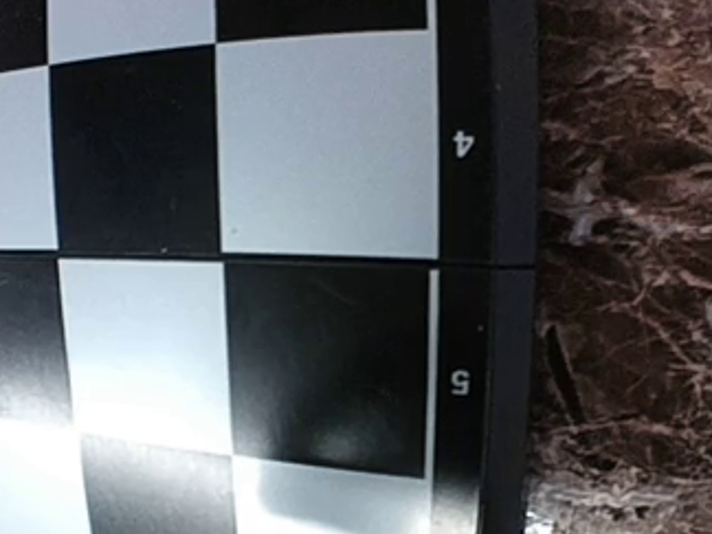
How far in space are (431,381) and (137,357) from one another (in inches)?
1.92

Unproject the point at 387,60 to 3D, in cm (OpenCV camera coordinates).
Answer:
(0.5, -2.8, 10.1)

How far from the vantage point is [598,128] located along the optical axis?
0.110 meters

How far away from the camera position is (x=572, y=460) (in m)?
0.119

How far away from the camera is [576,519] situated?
120 millimetres

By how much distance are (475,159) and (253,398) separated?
1.96 inches

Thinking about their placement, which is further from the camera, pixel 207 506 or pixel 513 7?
pixel 207 506

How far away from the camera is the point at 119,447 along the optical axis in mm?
125

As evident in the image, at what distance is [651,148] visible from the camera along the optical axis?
0.353 feet

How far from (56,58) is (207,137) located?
0.105ft

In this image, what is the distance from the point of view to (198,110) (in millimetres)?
110

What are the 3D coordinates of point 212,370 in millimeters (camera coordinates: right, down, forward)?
(-23, 16, 116)

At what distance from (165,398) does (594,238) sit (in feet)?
0.240

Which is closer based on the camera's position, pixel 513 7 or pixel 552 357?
pixel 513 7

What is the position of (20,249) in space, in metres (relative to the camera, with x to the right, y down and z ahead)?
(-0.059, -0.004, 0.124)

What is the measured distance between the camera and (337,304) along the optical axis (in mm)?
109

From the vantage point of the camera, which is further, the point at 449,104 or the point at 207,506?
the point at 207,506

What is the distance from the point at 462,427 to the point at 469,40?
0.054 m

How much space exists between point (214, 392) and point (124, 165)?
39 millimetres

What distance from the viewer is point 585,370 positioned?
0.381ft

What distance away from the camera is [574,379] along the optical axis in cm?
11.7
